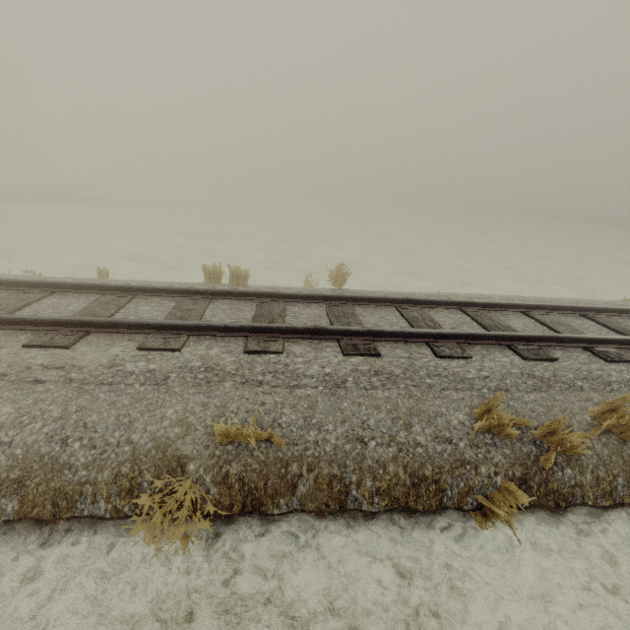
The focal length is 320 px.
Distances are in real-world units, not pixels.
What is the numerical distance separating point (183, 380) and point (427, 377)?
10.5 ft

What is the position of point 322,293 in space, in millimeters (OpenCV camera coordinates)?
(147, -421, 6262)

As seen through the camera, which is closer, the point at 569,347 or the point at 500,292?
the point at 569,347

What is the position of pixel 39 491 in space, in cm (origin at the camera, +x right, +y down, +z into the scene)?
(-253, 163, 290)

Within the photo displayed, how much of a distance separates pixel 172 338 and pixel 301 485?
8.94 feet

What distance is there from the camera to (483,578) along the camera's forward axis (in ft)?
10.3

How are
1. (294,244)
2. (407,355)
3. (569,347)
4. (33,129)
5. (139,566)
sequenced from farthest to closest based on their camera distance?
(33,129) > (294,244) > (569,347) > (407,355) > (139,566)

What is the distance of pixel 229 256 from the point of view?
1480 cm

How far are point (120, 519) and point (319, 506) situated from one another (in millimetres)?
1861

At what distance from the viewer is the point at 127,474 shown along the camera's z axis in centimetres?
298

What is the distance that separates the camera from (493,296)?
8312 mm

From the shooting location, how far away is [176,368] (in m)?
4.02

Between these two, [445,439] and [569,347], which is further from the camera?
[569,347]

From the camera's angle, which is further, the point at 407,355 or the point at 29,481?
the point at 407,355

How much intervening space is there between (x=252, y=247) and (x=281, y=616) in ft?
51.7

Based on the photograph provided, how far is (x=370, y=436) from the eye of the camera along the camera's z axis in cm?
343

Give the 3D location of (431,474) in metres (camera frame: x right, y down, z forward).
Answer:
(1.21, 1.66, 3.27)

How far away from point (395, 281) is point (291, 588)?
1148 cm

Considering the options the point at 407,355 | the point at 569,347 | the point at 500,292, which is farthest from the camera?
the point at 500,292

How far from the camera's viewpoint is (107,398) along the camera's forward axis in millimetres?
3572

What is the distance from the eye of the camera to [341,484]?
316 cm
